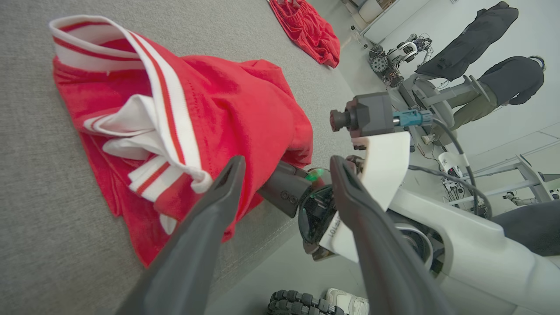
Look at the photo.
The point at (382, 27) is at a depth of 298.6 cm.
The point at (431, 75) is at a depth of 157.1 cm.
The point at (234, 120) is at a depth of 13.0 cm.
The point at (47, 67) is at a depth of 12.1 cm.
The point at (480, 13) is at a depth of 139.4 cm.
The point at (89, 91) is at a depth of 12.2 cm.
